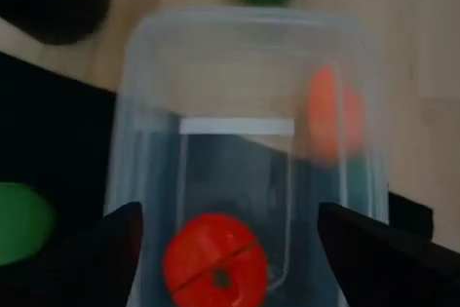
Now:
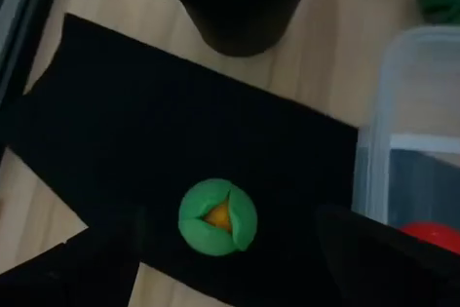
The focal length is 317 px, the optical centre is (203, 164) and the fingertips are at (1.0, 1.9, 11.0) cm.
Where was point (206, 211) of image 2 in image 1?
out of view
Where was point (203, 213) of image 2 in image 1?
out of view
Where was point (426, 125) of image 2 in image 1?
[232, 108]
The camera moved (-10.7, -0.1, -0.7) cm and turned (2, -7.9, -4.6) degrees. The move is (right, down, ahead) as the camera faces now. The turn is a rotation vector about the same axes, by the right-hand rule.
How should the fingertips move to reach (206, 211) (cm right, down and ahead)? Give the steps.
In image 1: out of view, so can't triangulate
Depth ≈ 17.0 cm
Right of the camera = (x − centre x) × depth ÷ focal length = (206 − 203) × 17.0 ÷ 317 = 0.2 cm
Down from the camera = (y − centre y) × depth ÷ focal length = (211 − 164) × 17.0 ÷ 317 = 2.5 cm
Offset = (right, down, depth) − fingertips = (0.2, 2.5, 17.0) − (1.0, 1.9, 11.0) = (-0.8, 0.6, 6.0) cm
Would the fingertips close on that exact spot? no
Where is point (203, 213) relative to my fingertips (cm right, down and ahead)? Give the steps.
In image 1: out of view, so can't triangulate
Depth ≈ 17.0 cm
Right of the camera = (x − centre x) × depth ÷ focal length = (203 − 203) × 17.0 ÷ 317 = 0.0 cm
Down from the camera = (y − centre y) × depth ÷ focal length = (213 − 164) × 17.0 ÷ 317 = 2.6 cm
Offset = (right, down, depth) − fingertips = (0.0, 2.6, 17.0) − (1.0, 1.9, 11.0) = (-1.0, 0.7, 6.0) cm
Would the fingertips close on that exact spot? no
